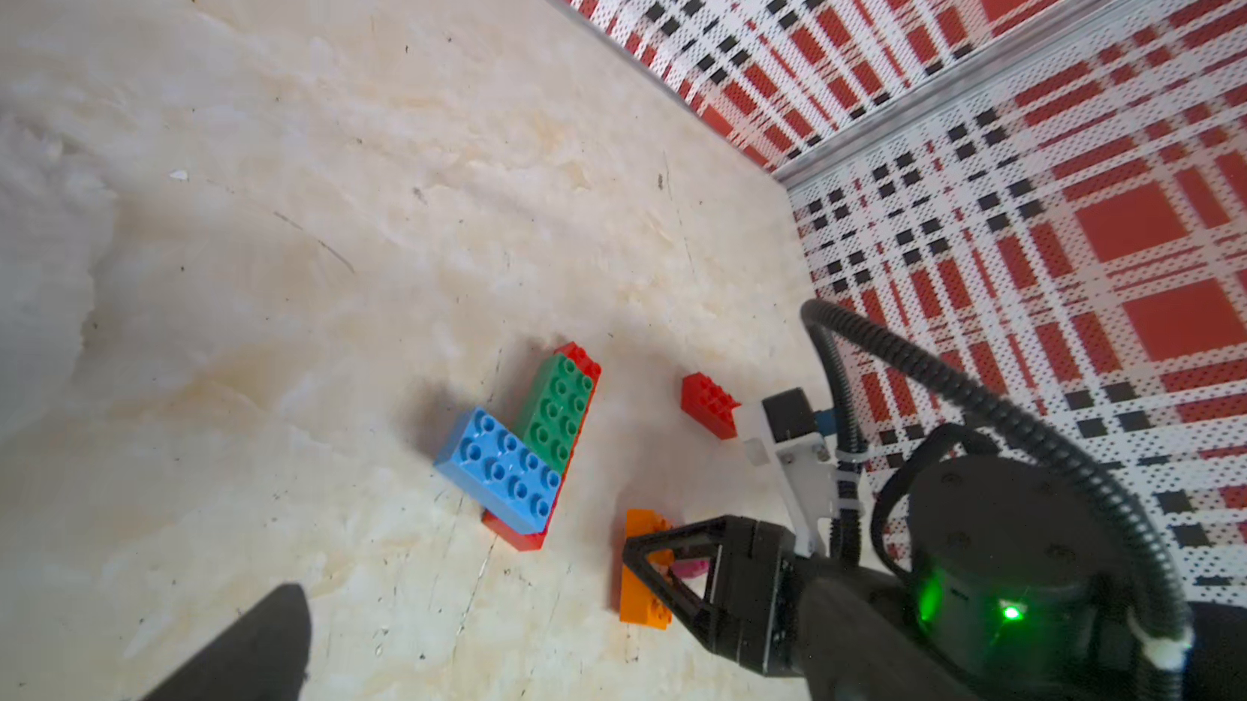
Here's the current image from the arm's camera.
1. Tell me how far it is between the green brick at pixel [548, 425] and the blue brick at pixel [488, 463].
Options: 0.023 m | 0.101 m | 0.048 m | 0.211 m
0.048 m
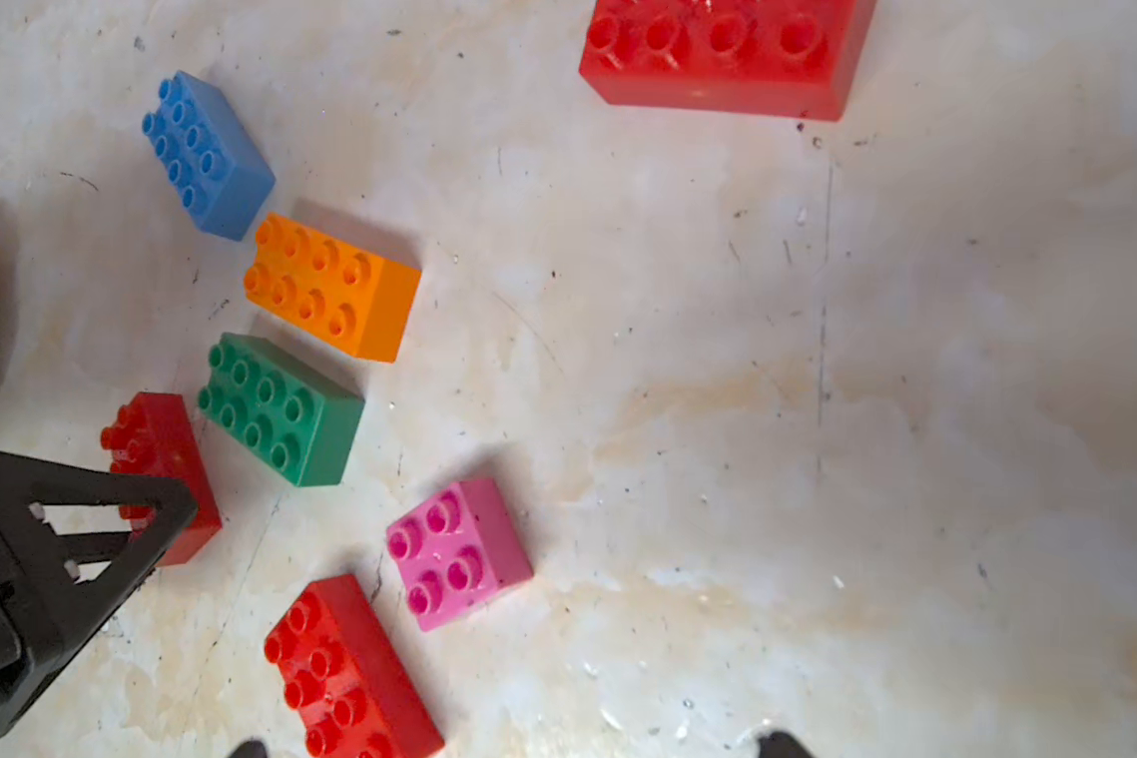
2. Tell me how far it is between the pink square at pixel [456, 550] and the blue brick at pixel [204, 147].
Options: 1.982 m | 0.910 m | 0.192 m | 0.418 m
0.192 m
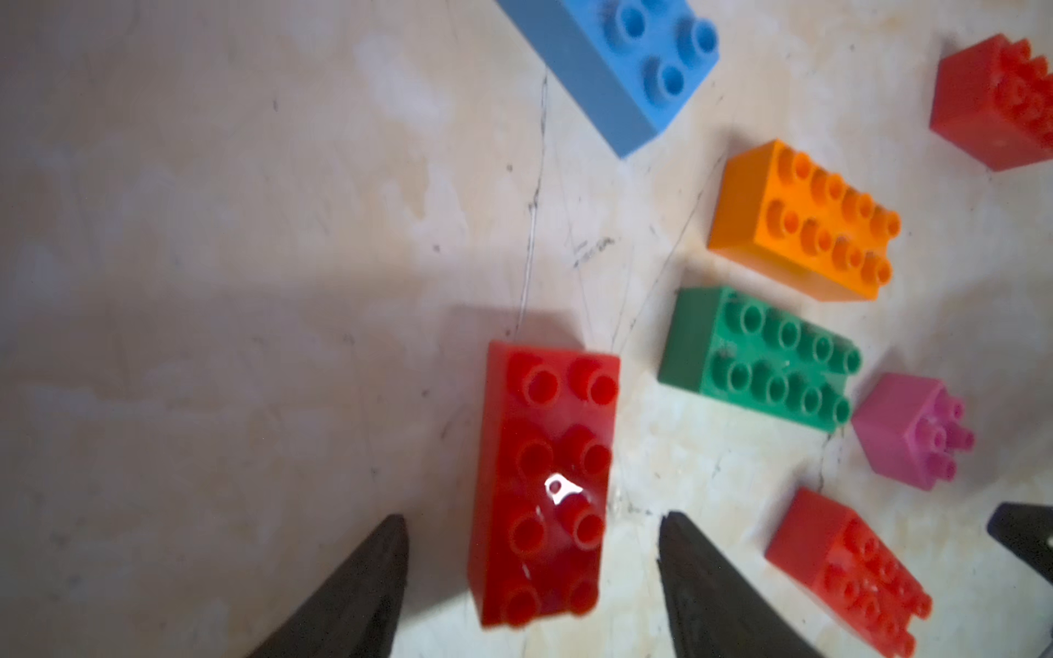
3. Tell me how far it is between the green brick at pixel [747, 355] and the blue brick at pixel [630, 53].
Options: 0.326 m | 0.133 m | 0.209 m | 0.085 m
0.085 m
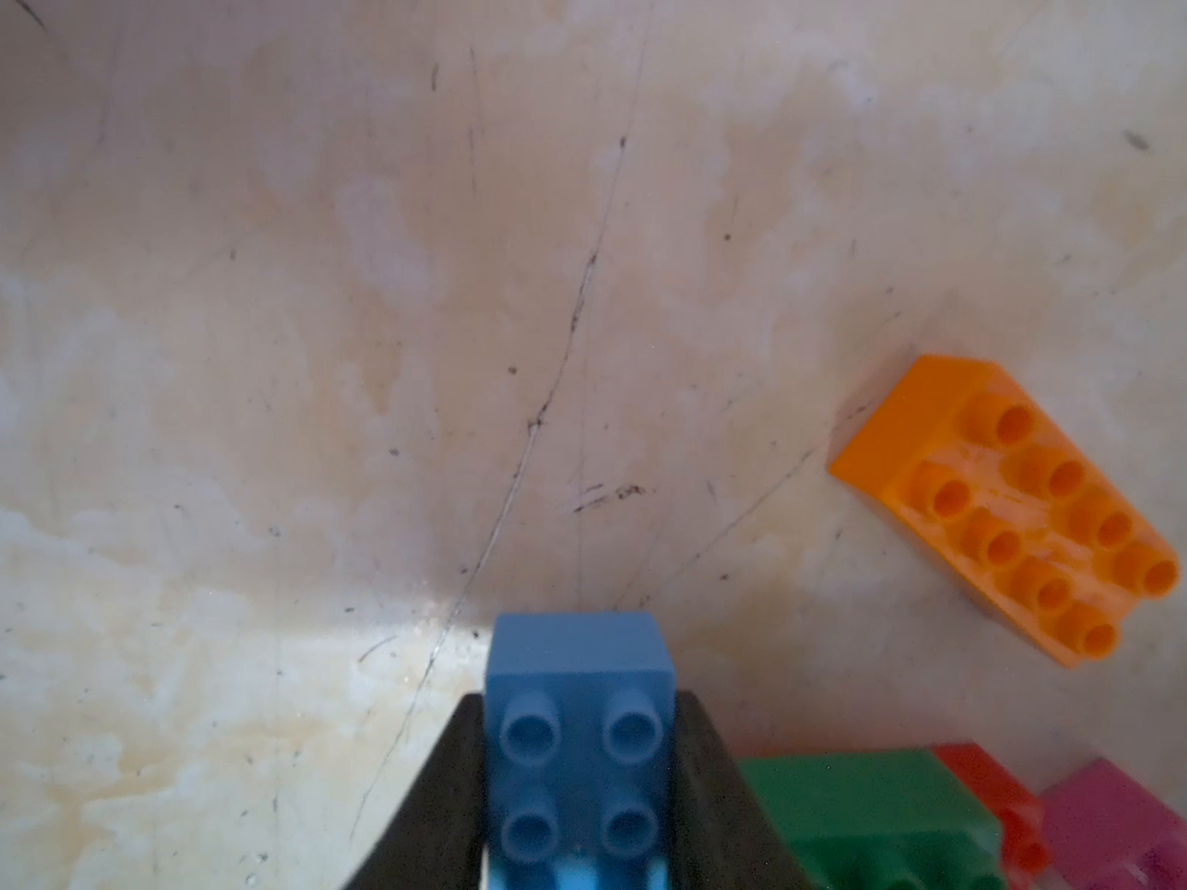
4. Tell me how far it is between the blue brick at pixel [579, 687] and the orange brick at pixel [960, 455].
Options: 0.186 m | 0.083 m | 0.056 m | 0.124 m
0.083 m
